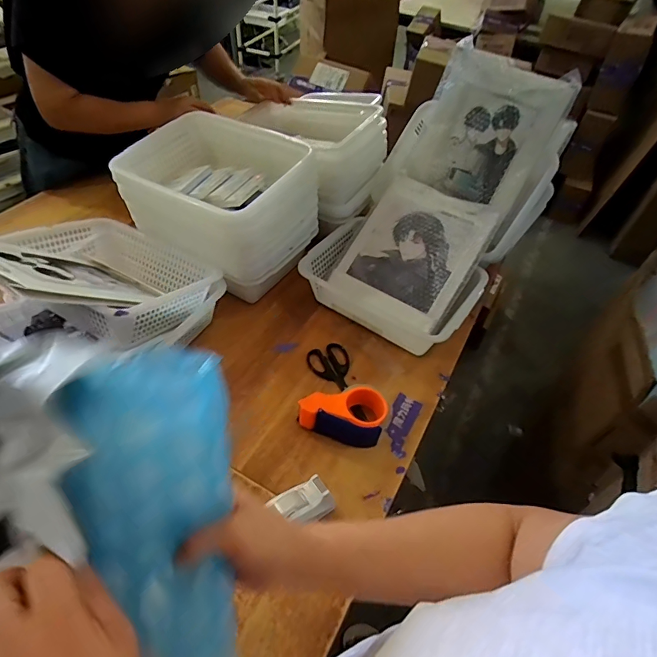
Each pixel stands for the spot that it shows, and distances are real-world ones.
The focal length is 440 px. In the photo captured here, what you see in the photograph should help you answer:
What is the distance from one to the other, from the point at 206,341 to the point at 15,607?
63.8 centimetres

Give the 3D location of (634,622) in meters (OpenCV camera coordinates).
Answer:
(0.137, 0.132, 0.196)

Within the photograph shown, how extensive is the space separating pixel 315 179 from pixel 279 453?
0.559 meters

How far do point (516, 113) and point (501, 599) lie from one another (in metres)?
0.879

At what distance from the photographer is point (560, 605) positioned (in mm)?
225

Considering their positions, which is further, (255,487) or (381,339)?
(381,339)

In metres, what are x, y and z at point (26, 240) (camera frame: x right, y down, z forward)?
(-0.601, -0.175, 0.870)

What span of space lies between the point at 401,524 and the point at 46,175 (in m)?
1.305

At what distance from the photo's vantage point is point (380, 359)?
89.7 cm

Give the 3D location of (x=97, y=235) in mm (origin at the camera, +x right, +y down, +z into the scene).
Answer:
(-495, -199, 936)

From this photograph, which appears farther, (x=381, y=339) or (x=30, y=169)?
(x=30, y=169)

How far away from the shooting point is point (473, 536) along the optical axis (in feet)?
1.229

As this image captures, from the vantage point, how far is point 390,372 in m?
0.882

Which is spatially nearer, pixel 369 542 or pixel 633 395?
pixel 369 542

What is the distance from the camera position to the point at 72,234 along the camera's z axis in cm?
90.8

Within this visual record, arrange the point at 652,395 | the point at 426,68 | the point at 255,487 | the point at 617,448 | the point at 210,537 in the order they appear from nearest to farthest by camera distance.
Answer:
the point at 210,537 → the point at 255,487 → the point at 652,395 → the point at 617,448 → the point at 426,68

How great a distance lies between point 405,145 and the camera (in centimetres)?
104.3

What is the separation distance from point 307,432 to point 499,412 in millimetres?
1177

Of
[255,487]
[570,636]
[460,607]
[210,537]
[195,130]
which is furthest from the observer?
[195,130]

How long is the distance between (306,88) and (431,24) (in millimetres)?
1306

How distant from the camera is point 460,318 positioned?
848 millimetres

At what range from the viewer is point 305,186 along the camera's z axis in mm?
884

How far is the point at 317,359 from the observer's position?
87.6 cm
